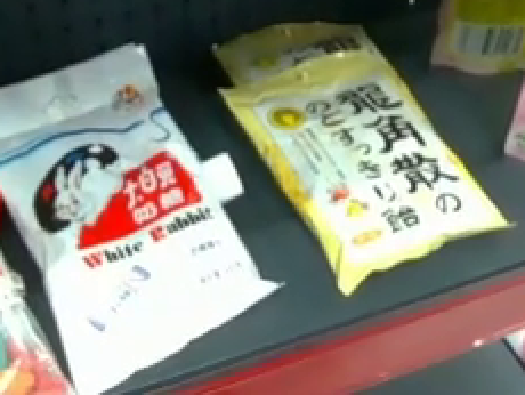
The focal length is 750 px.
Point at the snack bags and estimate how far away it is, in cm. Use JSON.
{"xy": [140, 240], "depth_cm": 46.0}
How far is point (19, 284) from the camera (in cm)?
44.2
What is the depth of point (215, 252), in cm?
46.6
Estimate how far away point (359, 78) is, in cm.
57.3
